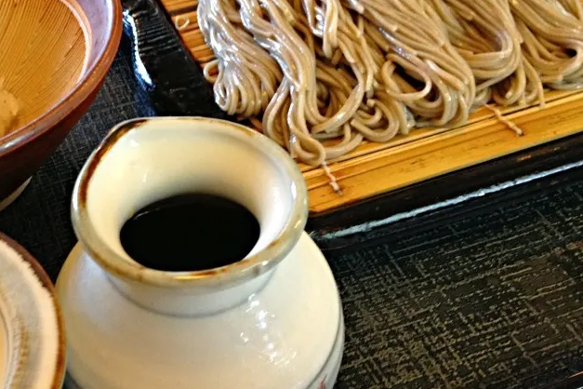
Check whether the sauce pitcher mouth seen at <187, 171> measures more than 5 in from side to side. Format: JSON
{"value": false}
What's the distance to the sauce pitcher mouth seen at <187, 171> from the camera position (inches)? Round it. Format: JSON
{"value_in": 11}
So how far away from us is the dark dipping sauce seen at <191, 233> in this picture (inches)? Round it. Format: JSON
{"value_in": 11}
